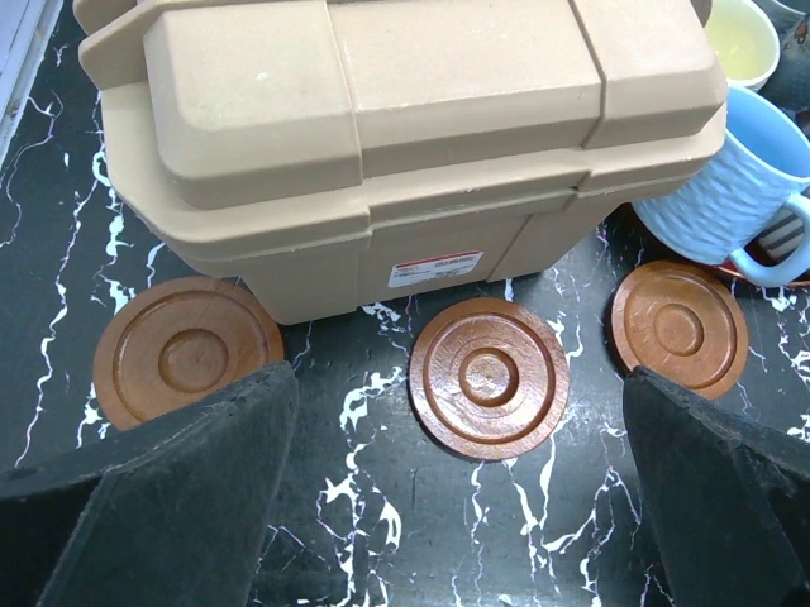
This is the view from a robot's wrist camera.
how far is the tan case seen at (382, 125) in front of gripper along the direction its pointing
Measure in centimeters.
7.7 centimeters
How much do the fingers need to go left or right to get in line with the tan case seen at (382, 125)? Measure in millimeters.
left: 25 millimeters
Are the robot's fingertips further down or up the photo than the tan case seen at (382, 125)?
down
